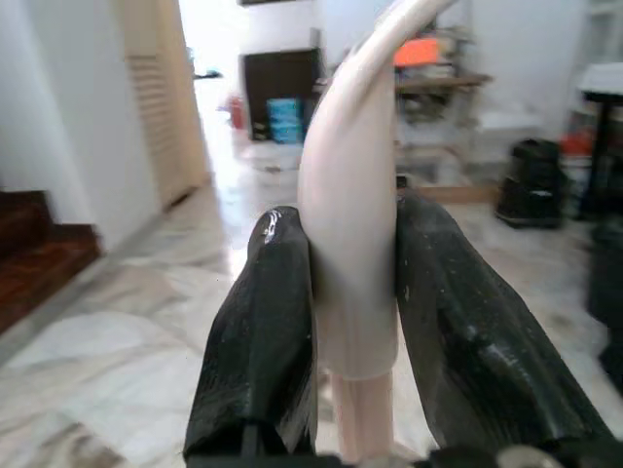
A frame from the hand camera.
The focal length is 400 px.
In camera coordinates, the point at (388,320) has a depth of 87 mm.
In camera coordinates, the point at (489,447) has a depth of 86 mm.
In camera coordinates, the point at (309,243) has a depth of 82 mm.
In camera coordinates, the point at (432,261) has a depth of 66 mm.
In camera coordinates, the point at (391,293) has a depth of 84 mm.
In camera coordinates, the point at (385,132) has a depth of 76 mm.
